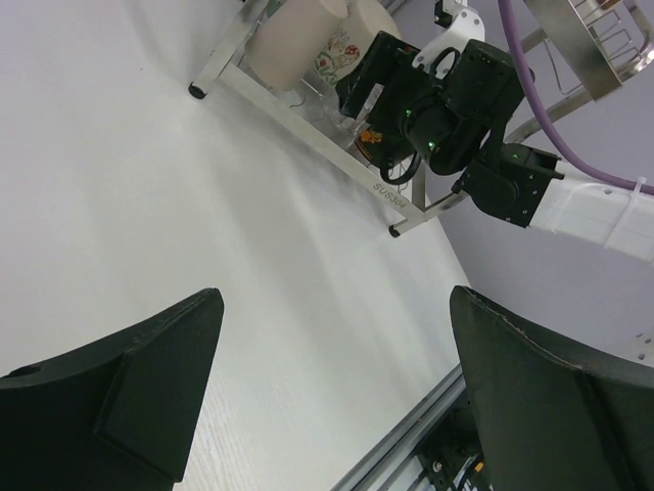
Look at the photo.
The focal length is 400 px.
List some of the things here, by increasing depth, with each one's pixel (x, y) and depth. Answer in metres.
- metal dish rack: [224, 63], 0.484 m
- metal dish rack: [607, 43], 0.495 m
- beige cup: [286, 46], 0.503 m

